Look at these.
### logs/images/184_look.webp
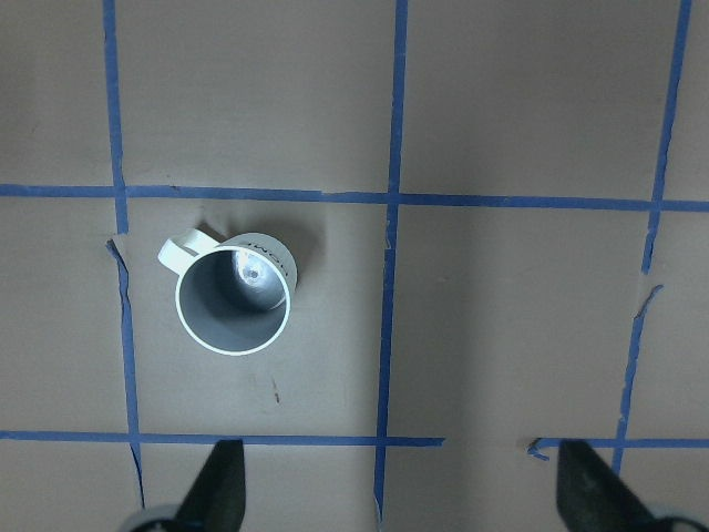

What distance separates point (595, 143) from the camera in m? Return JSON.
{"estimate_m": 0.448}
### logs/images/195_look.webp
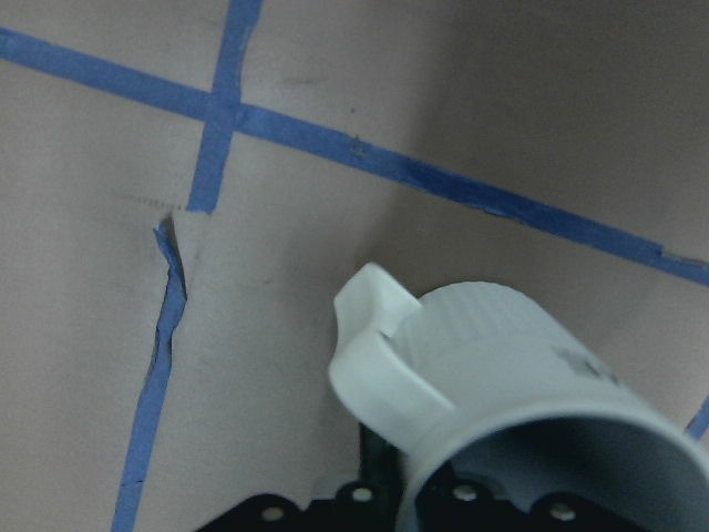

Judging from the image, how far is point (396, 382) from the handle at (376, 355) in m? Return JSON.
{"estimate_m": 0.009}
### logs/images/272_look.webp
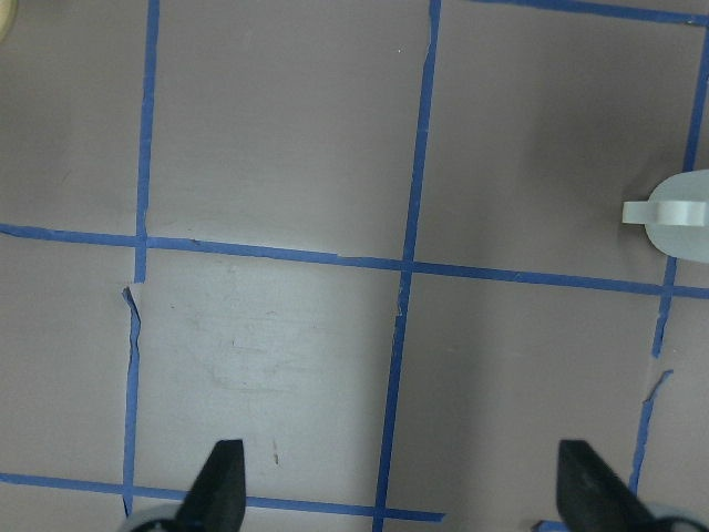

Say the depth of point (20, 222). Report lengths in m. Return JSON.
{"estimate_m": 0.451}
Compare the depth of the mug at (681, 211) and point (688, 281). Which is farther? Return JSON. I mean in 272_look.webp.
{"estimate": "point (688, 281)"}
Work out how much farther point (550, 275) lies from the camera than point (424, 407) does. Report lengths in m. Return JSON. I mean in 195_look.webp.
{"estimate_m": 0.069}
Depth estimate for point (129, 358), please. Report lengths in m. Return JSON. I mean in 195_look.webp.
{"estimate_m": 0.206}
